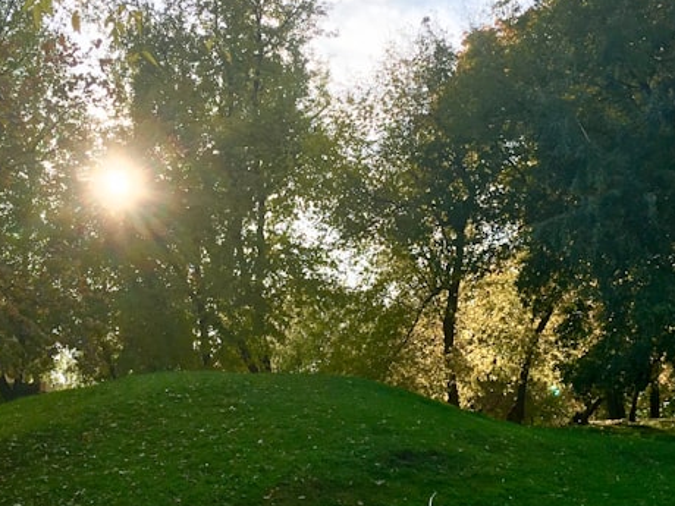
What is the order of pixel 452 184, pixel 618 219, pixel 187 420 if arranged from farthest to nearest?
pixel 452 184
pixel 618 219
pixel 187 420

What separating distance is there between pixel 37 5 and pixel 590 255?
2031cm

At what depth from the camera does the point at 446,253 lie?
3624cm

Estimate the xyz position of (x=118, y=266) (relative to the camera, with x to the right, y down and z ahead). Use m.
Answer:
(-7.00, 0.44, 29.64)

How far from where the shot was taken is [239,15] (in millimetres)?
36832

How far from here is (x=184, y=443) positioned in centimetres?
1827

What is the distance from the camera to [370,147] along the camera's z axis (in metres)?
37.7

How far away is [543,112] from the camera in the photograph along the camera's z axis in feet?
86.6

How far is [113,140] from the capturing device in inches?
1219

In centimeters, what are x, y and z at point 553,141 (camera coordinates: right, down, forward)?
(608, -312, 2633)

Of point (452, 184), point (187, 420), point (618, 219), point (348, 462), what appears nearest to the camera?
point (348, 462)

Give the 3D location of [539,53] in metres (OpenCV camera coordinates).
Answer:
(6.34, -6.25, 29.58)

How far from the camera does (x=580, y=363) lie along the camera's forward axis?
25565mm

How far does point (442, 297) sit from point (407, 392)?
1263 cm

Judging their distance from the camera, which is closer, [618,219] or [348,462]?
[348,462]

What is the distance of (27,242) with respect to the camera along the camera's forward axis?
2260 centimetres

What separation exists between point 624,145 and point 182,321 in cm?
1719

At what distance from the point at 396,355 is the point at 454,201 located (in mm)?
7118

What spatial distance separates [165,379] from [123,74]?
14.7 m

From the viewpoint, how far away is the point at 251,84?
122ft

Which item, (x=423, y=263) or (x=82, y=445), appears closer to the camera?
(x=82, y=445)

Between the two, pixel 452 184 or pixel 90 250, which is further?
pixel 452 184

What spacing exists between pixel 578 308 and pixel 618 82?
21.4 feet
